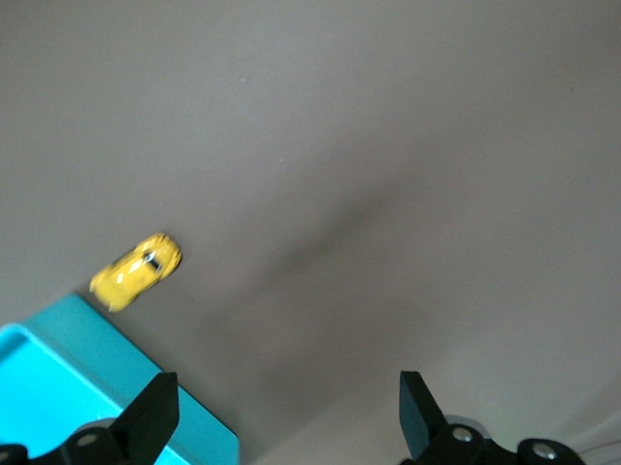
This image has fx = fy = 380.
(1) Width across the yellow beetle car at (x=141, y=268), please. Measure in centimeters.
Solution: 4.5 centimeters
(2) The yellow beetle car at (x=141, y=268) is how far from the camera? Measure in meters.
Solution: 0.423 meters
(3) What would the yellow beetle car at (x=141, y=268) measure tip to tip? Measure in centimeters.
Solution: 11.3 centimeters
